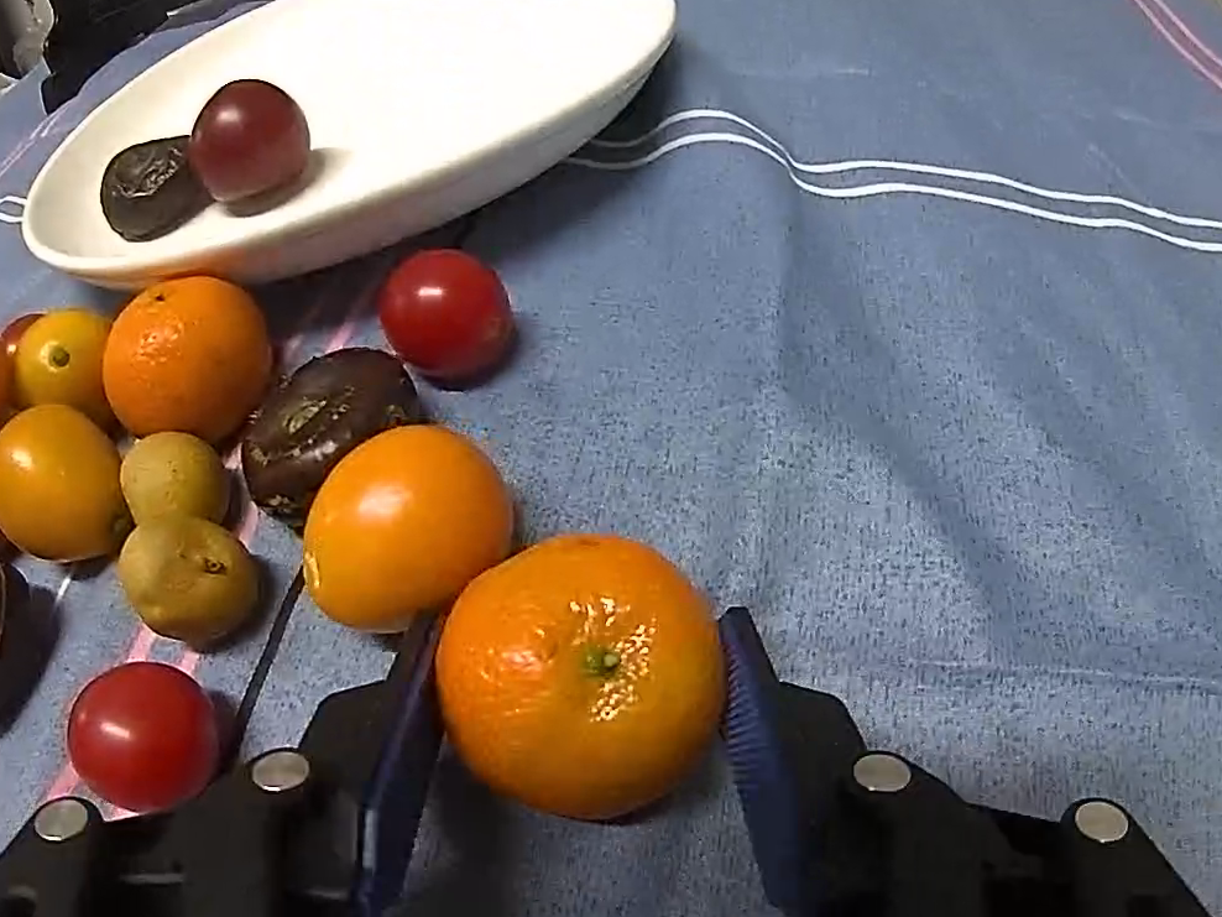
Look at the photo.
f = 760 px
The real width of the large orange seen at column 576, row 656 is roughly 4 cm.
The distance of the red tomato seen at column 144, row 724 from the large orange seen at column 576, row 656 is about 8 cm.
